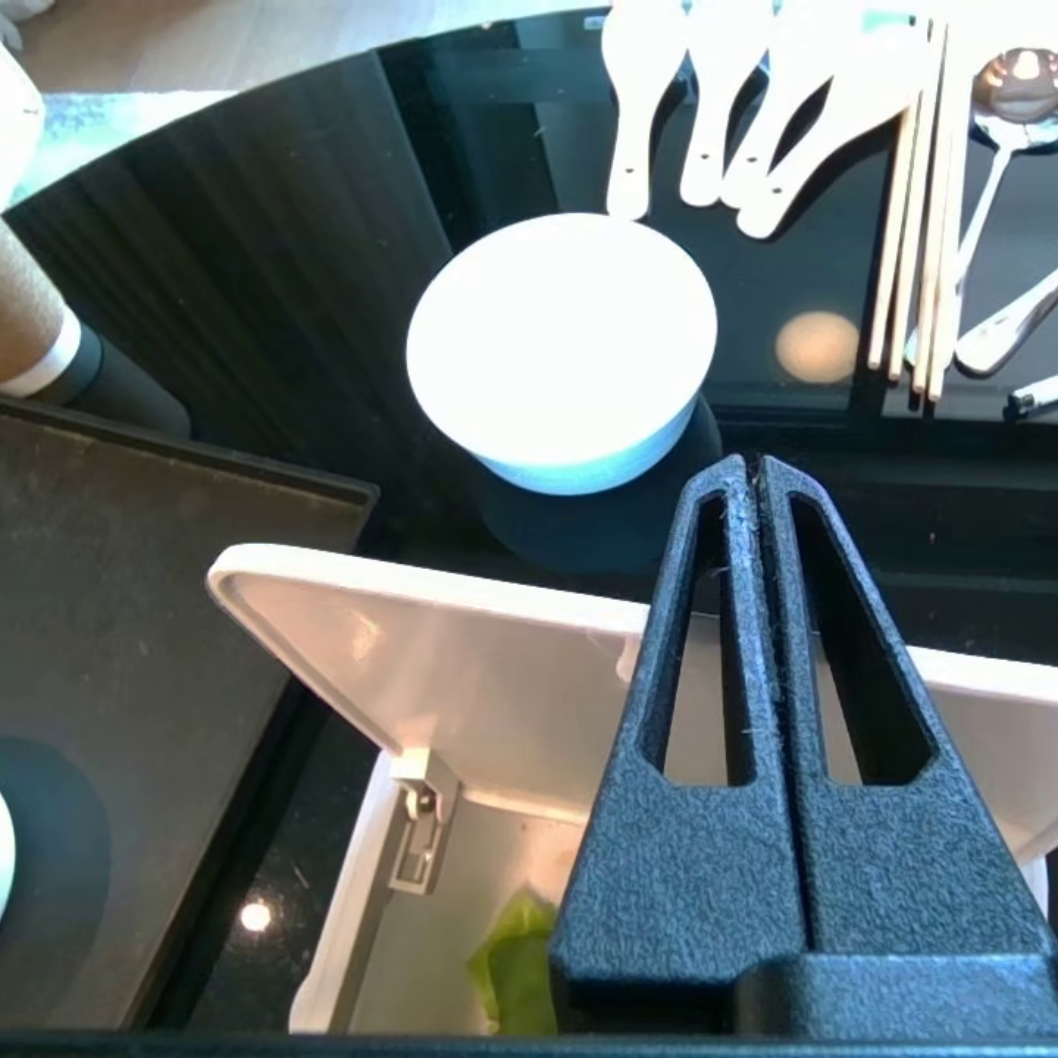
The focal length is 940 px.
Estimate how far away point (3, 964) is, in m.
0.290
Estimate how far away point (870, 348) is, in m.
0.377
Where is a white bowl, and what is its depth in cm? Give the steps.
Pixel: (560, 332)
Opposite edges: (425, 292), (693, 401)
Span in the image = √((693 - 425)² + (401 - 292)²) = 289 px
Physical span ≈ 10.9 cm
Depth = focal length × physical span / span in the image = 940 × 10.9 / 289 = 35.5 cm
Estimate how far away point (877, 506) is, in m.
0.349
